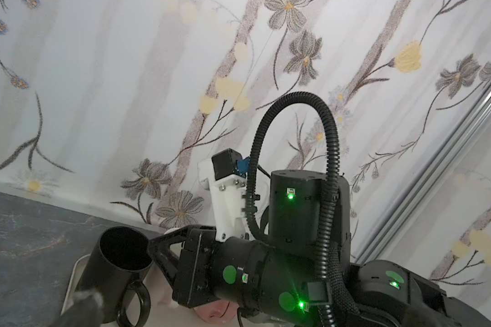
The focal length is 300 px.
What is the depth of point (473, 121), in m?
0.82
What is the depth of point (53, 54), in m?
0.51
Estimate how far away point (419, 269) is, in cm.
81.9
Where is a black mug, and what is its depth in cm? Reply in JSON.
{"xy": [111, 273], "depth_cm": 41.8}
